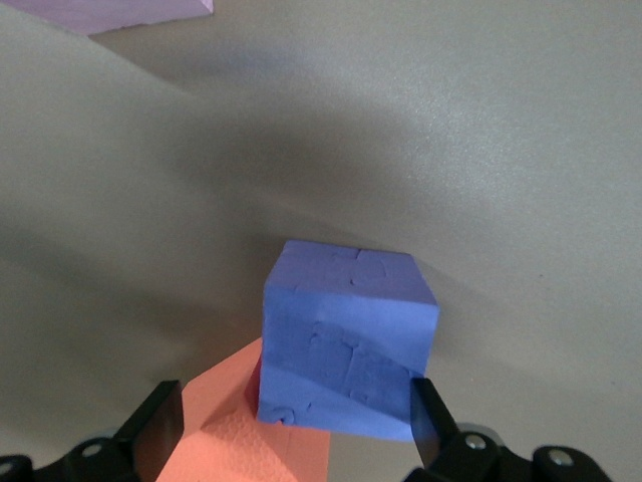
the orange block seen at 242,437 depth (from camera): 149 mm
measured depth of the spot at 78,56: 177 mm
farther-by the spot at 172,372 vs the blue-purple block seen at 341,332: 81 mm
depth at the spot at 351,386: 141 mm
